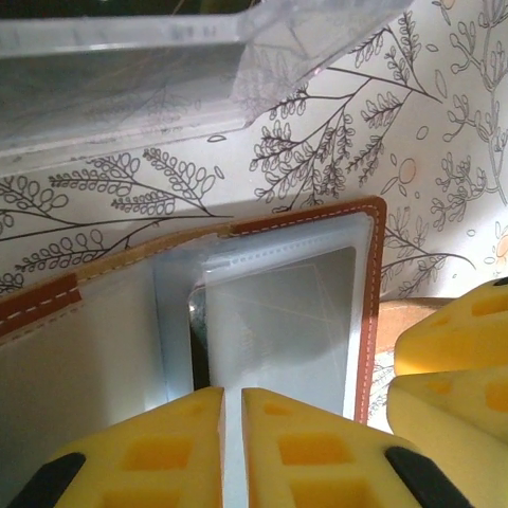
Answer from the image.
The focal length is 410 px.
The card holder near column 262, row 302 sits 2.5 cm from the gripper's fingertips.
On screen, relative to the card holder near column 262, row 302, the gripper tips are lower.
